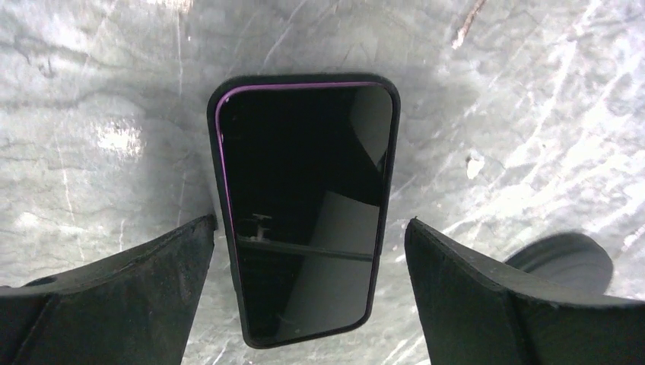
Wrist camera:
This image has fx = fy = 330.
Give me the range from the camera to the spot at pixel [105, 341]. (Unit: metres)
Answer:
0.08
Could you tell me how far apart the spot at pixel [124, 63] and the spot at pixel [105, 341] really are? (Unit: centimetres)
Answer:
9
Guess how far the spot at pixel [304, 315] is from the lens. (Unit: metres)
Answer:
0.18
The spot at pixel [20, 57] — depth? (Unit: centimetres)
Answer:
10
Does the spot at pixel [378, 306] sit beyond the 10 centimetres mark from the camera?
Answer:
Yes
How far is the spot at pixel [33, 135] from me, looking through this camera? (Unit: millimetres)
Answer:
117
